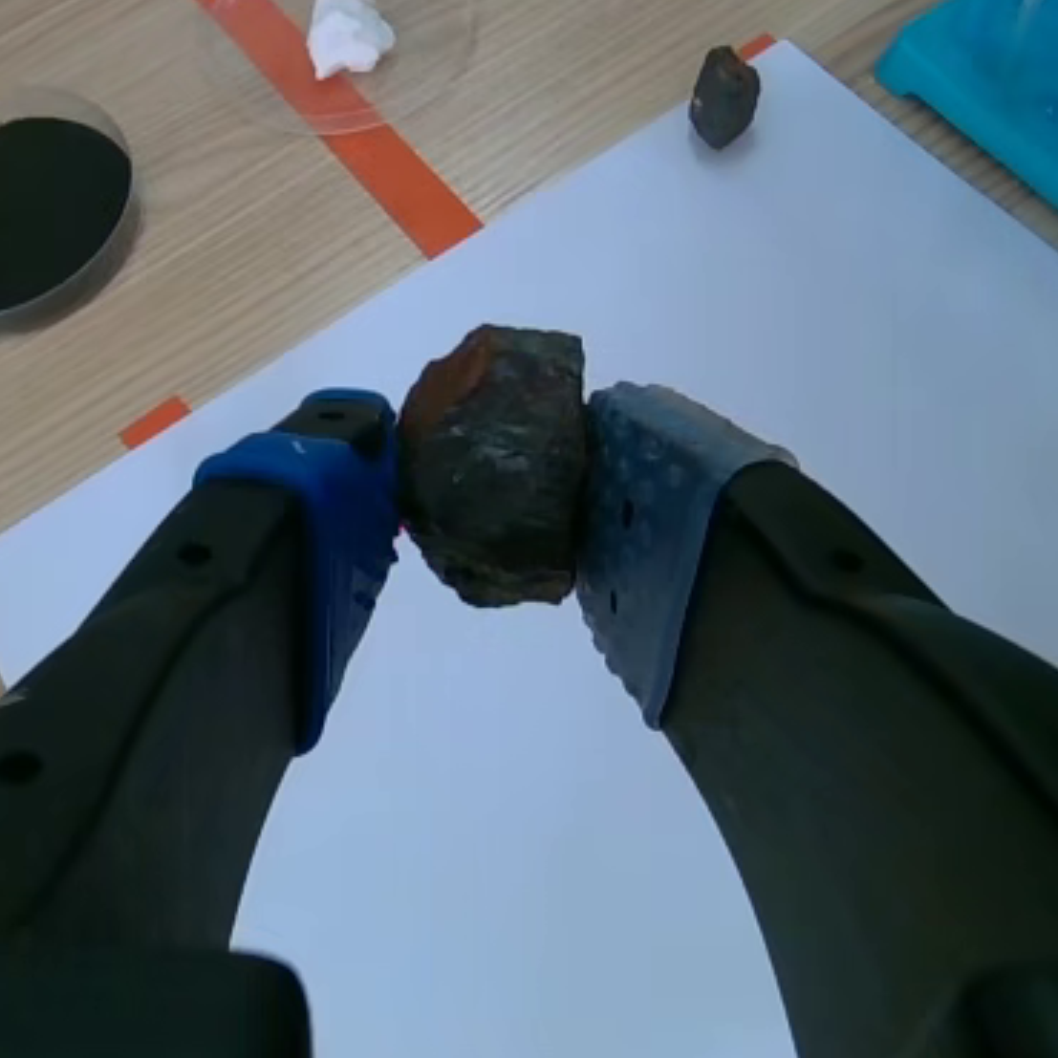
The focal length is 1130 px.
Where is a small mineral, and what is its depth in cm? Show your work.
Position in the image: (494, 420)
Edge pixels: (493, 325), (493, 606)
Span in the image = 606 - 325 = 281 px
True span ~ 3.3 cm
Distance from the camera = focal length * true span / span in the image = 1130 * 3.3 / 281 = 13.3 cm
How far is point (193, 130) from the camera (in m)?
0.36
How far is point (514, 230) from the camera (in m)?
0.33
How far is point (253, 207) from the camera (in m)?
0.34
